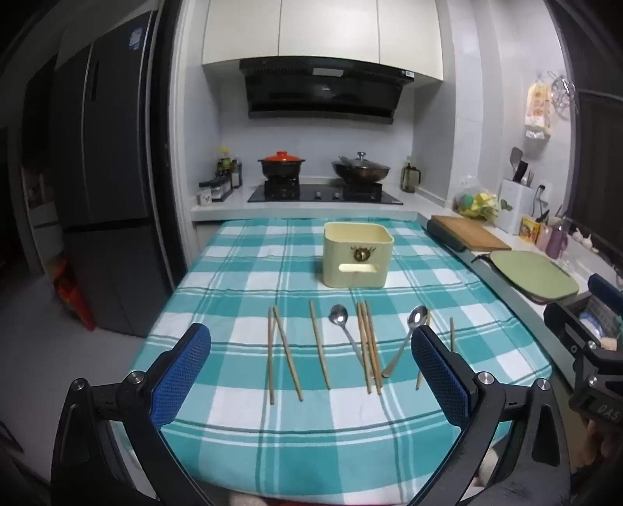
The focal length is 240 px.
* **z offset the red-lidded pot located at (x=281, y=164) from the cream utensil holder located at (x=356, y=255) (mm):** 581
* **sensor-to-spot at pixel (x=309, y=274) distance (mm):** 628
* **the wok located at (x=360, y=167) camera distance (mm):** 1093
* **the stove located at (x=323, y=193) camera depth (mm):** 1212
* **estimated depth of the teal checked tablecloth located at (x=241, y=280) (mm):** 591
* **the spot at pixel (x=160, y=327) depth (from camera) (mm):** 416
* **measured depth of the spot at pixel (x=365, y=214) (mm):** 1013
* **the spot at pixel (x=394, y=227)/the spot at pixel (x=384, y=305) closer to camera:** spot at pixel (x=384, y=305)
